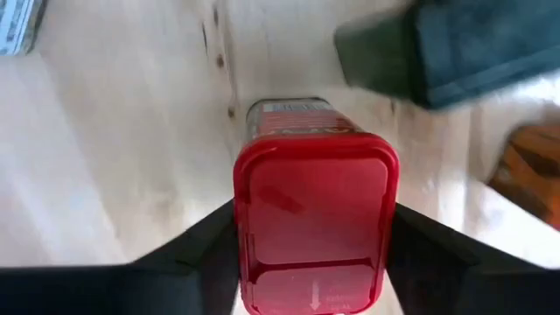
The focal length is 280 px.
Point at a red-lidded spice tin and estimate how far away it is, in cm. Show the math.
Location: (312, 210)
Endpoints: (234, 206), (395, 206)
Apparent size = 395 - 234 = 161 px
Actual size ≈ 4.6 cm
Distance from the camera = focal length · actual size / apparent size = 280 · 4.6 / 161 = 8.0 cm
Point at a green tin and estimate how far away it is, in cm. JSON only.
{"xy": [455, 44], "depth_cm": 7.0}
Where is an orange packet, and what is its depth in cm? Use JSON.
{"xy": [534, 166], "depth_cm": 15.1}
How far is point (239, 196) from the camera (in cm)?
7.7
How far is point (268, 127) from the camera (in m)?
0.09
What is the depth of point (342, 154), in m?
0.07
